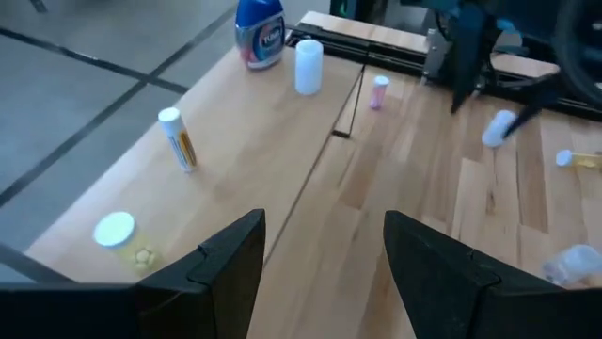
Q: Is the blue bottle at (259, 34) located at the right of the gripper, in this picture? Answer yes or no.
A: no
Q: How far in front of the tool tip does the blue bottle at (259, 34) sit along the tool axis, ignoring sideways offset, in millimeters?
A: 326 mm
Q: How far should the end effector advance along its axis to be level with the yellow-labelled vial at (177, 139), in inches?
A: 7 in
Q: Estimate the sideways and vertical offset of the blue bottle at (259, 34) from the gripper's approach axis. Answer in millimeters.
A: left by 67 mm / up by 88 mm
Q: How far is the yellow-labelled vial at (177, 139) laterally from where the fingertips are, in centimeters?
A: left by 13 cm
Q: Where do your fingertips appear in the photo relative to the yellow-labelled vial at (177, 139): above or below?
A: below
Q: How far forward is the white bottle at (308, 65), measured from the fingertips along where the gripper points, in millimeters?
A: 287 mm
